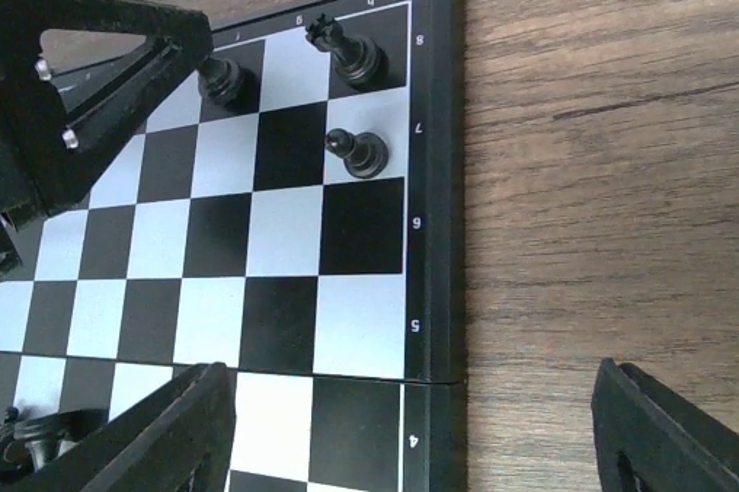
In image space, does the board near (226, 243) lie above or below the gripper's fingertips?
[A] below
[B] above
B
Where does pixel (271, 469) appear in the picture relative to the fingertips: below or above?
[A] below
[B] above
A
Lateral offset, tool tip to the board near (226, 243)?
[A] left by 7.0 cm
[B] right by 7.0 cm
A
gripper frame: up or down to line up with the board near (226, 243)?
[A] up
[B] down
B
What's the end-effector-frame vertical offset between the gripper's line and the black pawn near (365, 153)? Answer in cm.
Up by 0.5 cm
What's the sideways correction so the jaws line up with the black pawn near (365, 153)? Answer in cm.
Left by 1.5 cm
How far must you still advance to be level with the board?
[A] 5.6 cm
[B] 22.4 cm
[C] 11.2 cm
C
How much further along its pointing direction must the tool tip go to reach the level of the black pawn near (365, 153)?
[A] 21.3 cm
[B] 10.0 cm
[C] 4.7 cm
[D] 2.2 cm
B
